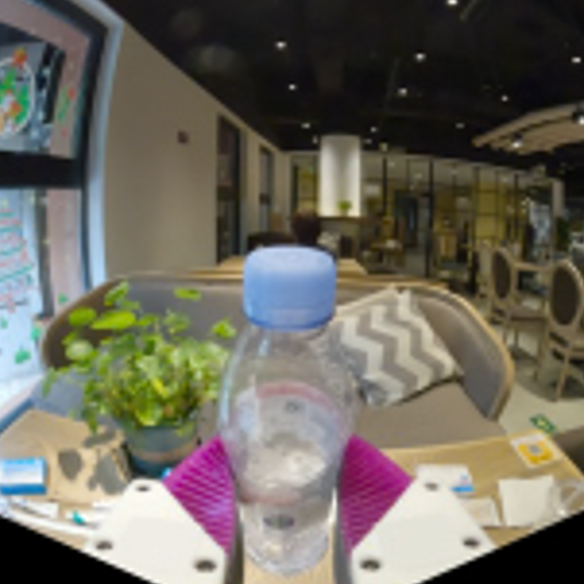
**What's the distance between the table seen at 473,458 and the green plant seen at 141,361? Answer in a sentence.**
It comes to 23.2 inches.

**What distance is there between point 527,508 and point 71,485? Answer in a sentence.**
It comes to 28.6 inches.

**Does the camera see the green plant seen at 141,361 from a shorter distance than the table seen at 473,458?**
yep

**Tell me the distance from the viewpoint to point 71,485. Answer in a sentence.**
I'd say 14.8 inches.

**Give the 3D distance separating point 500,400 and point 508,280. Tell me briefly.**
Estimated: 74.9 inches.

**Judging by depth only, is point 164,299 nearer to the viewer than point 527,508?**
nope

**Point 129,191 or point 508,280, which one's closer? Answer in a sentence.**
Pretty sure it's point 129,191.

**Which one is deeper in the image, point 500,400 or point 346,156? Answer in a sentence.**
Point 346,156 sits farther back.

